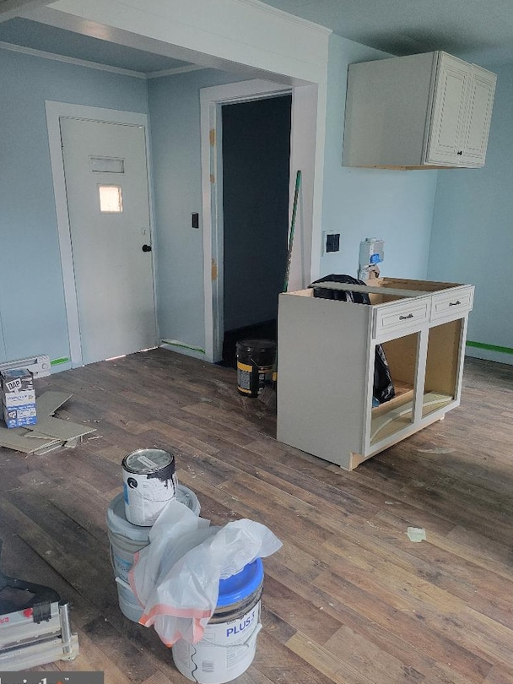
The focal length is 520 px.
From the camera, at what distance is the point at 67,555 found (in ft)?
6.95

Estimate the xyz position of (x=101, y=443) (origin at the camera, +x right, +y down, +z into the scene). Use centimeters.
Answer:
(-92, 60, 310)

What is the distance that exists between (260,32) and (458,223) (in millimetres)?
2675

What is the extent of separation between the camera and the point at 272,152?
561cm

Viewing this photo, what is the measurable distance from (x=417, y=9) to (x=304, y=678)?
3.23 metres

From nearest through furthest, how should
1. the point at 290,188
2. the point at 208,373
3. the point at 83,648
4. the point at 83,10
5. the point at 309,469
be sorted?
the point at 83,648 → the point at 83,10 → the point at 309,469 → the point at 290,188 → the point at 208,373

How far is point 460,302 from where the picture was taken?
3.22 metres

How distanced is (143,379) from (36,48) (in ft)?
8.33

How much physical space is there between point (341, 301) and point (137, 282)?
106 inches

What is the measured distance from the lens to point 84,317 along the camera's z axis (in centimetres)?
450

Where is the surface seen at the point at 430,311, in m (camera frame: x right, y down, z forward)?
(0.99, -0.17, 2.96)

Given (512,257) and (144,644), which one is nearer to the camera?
(144,644)

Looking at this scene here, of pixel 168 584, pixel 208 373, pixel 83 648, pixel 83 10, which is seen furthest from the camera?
pixel 208 373

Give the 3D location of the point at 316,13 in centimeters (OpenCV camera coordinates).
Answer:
(34, -184, 295)

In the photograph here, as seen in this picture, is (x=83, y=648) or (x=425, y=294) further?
(x=425, y=294)

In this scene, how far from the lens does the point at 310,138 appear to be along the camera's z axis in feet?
11.2

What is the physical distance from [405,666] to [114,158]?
165 inches

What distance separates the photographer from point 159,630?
145 centimetres

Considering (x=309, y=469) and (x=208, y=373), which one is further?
(x=208, y=373)

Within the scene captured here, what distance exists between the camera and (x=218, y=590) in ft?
4.72

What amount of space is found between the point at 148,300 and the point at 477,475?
10.8ft

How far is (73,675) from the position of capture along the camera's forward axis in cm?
158

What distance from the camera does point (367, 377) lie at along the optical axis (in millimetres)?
2632
